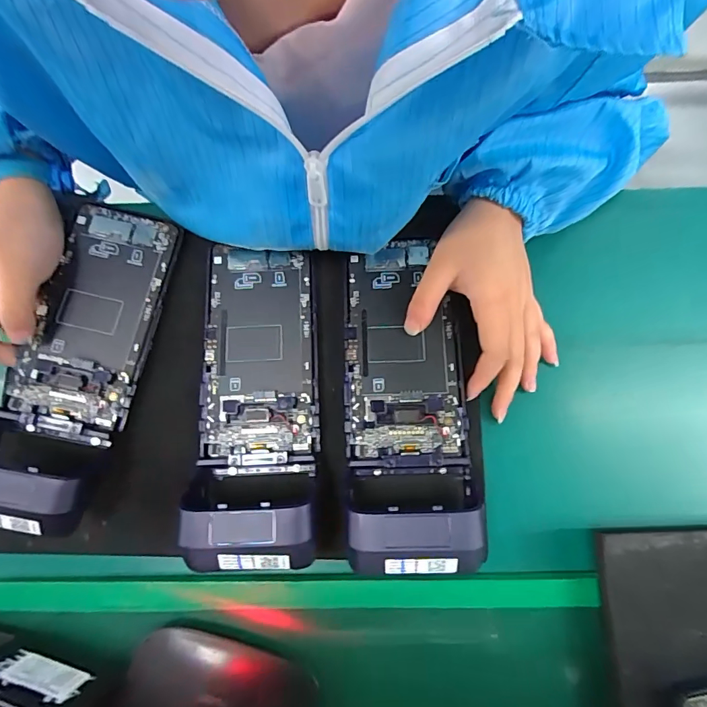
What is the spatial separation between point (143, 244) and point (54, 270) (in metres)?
0.061

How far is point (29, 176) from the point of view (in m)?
0.305

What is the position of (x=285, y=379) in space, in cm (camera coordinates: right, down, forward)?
(-4.7, 1.8, 29.8)

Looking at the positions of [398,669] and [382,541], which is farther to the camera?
[398,669]

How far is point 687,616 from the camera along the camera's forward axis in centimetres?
25.1

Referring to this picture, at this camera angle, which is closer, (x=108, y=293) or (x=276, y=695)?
(x=276, y=695)

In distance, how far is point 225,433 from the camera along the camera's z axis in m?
0.292

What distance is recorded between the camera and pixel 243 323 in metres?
0.309

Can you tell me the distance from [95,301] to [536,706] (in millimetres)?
387

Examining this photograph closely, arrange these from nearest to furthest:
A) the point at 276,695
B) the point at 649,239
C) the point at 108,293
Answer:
the point at 276,695 < the point at 108,293 < the point at 649,239

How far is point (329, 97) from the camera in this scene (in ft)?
0.729

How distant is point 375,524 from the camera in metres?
0.243

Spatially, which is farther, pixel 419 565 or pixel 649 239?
pixel 649 239

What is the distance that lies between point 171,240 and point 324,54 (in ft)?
0.596

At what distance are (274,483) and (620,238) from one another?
3.206ft

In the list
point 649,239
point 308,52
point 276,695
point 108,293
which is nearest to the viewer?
point 308,52

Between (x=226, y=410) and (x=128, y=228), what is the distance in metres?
0.157

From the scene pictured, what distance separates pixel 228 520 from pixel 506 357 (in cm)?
19.7

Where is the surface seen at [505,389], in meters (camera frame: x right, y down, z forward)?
(0.104, 0.025, 0.297)

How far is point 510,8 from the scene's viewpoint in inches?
6.40

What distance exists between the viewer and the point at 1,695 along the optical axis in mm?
222

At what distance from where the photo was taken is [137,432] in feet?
0.996

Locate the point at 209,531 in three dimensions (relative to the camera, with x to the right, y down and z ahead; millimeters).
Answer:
(-82, 101, 244)
